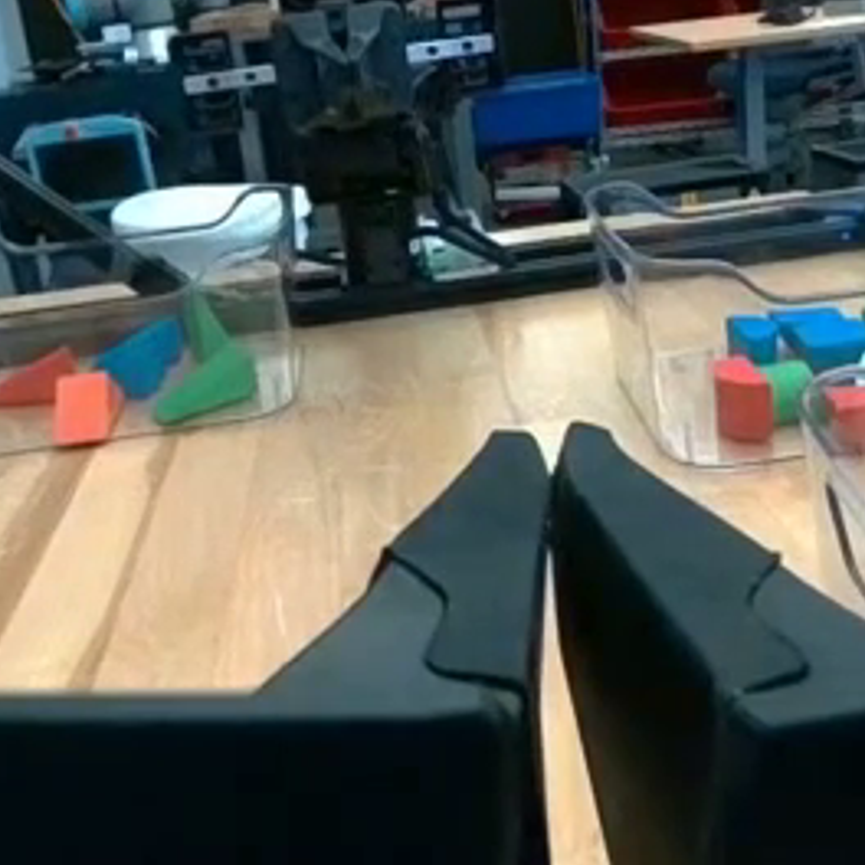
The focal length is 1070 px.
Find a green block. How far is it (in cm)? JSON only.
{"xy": [217, 384], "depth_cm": 62.1}
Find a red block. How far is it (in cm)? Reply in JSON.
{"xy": [742, 381], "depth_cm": 50.7}
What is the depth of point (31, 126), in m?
2.566
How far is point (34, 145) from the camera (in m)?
2.504
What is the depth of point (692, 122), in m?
3.681
